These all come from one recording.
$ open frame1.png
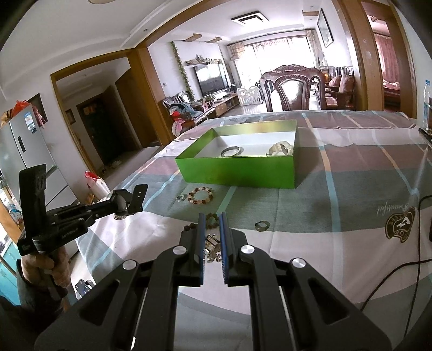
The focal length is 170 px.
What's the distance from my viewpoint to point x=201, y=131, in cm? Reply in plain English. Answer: The z-distance from the camera to point x=201, y=131 is 79.2 cm.
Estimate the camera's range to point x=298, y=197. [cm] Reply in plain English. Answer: Point x=298, y=197 sits 27.4 cm from the camera.
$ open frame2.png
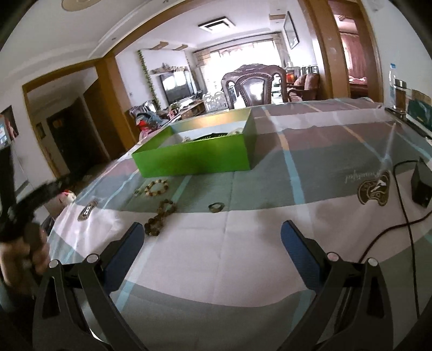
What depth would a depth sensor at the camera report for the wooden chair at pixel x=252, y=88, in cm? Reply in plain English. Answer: As far as I can tell, the wooden chair at pixel x=252, y=88 is 96.8 cm from the camera.
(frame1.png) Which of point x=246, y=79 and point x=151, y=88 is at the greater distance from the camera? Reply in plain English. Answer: Of point x=246, y=79 and point x=151, y=88, the more distant from the viewpoint is point x=246, y=79.
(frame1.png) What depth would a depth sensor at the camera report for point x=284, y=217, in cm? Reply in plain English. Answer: Measured from the camera, point x=284, y=217 is 24.9 cm away.
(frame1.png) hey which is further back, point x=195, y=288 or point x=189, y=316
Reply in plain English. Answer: Of point x=195, y=288 and point x=189, y=316, the camera is farther from point x=195, y=288.
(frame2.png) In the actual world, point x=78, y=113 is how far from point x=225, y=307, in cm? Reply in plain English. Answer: The estimated distance from point x=225, y=307 to point x=78, y=113 is 505.2 cm.
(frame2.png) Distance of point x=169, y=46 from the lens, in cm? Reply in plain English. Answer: Looking through the camera, point x=169, y=46 is about 366.7 cm away.
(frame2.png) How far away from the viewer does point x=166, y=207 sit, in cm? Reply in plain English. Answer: The depth at point x=166, y=207 is 28.2 cm.
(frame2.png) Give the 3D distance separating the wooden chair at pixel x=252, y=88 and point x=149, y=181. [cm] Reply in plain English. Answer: In the real scene, the wooden chair at pixel x=252, y=88 and point x=149, y=181 are separated by 92.6 cm, point to point.
